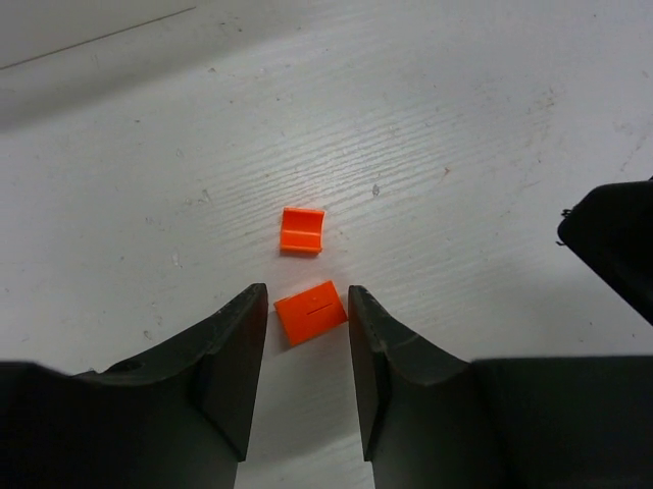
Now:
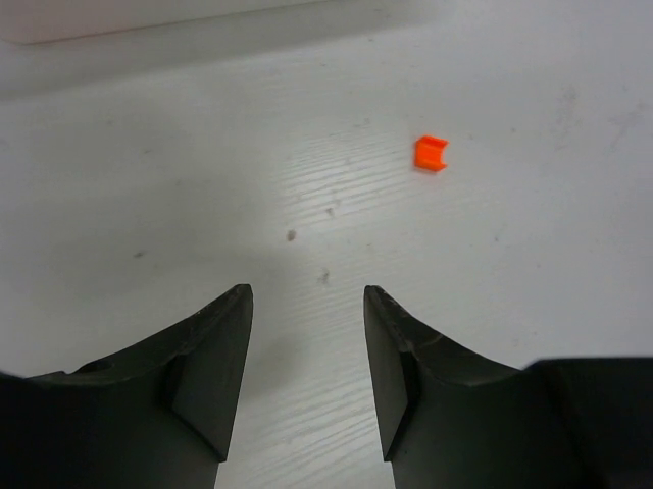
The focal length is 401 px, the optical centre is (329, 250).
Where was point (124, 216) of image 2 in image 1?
out of view
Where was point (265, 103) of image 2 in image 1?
[49, 192]
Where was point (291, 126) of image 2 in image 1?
[88, 220]
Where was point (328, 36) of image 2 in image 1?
[143, 77]
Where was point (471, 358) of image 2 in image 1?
on the gripper
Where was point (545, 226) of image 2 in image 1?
[499, 313]
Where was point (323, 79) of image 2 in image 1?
[137, 143]
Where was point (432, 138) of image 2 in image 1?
[298, 210]
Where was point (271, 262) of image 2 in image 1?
hidden
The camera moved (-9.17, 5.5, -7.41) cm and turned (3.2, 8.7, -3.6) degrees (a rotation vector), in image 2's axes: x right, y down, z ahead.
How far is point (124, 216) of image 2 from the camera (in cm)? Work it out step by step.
In image 1: out of view, so can't triangulate
Estimated depth ~ 17.9 cm
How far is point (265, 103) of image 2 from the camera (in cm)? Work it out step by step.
In image 1: (49, 192)
Lens distortion: small
With the camera's turn undone = (49, 192) rotated by (-3.2, -8.7, 3.6) degrees = (-46, 187)
Disparity in x = -46 - 265 = -311 px
Pixels from centre = -46 - 329 = -375 px
Depth = (focal length * move right - pixels from centre * move ahead) / disparity = (401 * (-9.17) - (-375) * (-7.41)) / (-311) = (-3677.17 - 2778.75) / (-311) = -6455.92 / (-311) = 20.8 cm
